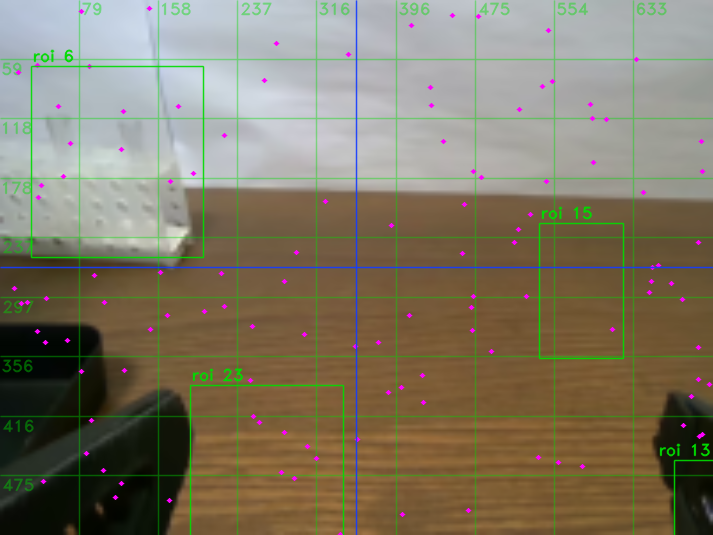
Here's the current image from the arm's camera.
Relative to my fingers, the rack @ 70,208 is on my left.
